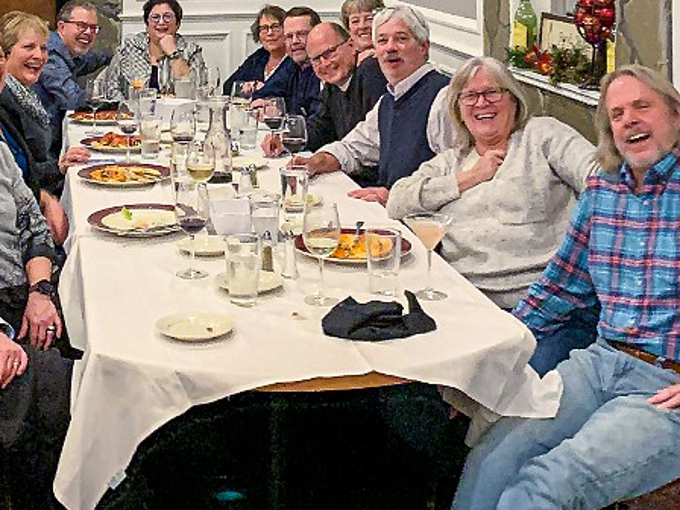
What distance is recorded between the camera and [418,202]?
3338mm

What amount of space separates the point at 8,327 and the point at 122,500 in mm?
466

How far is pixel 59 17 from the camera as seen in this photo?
6280 mm

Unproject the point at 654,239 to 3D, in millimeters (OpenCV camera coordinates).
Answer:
(656, -33, 2673)

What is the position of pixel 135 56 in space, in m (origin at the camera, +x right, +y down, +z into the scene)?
(-1.04, -1.01, 6.40)

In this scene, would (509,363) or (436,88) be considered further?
(436,88)

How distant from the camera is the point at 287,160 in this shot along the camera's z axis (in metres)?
4.13

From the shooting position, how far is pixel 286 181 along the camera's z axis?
3.03 m

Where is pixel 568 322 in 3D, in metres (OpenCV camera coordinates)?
(0.54, 0.16, 3.01)

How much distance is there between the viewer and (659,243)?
2663 millimetres

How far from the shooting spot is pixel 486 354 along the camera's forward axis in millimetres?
2234

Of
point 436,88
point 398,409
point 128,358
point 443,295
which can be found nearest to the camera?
point 128,358

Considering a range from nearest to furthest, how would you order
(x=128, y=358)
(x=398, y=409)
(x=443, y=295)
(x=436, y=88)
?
(x=128, y=358)
(x=443, y=295)
(x=398, y=409)
(x=436, y=88)

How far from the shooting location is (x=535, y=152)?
10.9ft

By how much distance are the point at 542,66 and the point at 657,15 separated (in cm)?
99

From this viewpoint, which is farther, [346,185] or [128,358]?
[346,185]

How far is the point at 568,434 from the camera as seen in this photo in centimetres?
262

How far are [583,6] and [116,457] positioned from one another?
2379mm

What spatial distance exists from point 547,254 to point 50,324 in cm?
128

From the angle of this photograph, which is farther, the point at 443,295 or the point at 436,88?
the point at 436,88

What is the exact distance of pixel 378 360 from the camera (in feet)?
7.13

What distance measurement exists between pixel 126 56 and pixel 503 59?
7.56 feet

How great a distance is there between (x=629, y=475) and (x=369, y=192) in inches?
53.6
